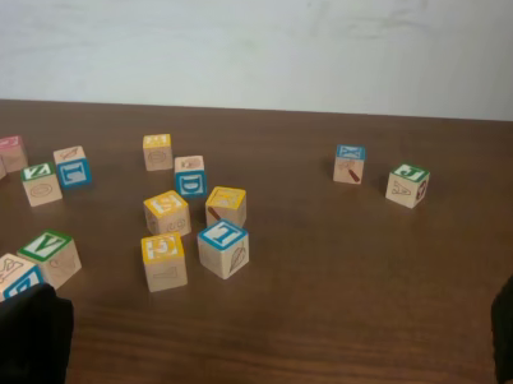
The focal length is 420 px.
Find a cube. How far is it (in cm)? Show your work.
Position in the image: (161, 248)
Opposite edges: (159, 234), (169, 287)
Apparent span = sqrt((169 - 159)**2 + (287 - 234)**2) = 54 px
Actual span ~ 4.1 cm
Distance from the camera = focal length * actual span / apparent span = 420 * 4.1 / 54 = 31.9 cm
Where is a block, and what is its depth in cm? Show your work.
Position in the image: (223, 249)
Opposite edges: (202, 264), (246, 231)
Apparent span = sqrt((246 - 202)**2 + (264 - 231)**2) = 55 px
Actual span ~ 4.5 cm
Distance from the camera = focal length * actual span / apparent span = 420 * 4.5 / 55 = 34.4 cm
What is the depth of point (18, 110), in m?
0.629
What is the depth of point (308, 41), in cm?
57.5
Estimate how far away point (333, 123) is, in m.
0.589
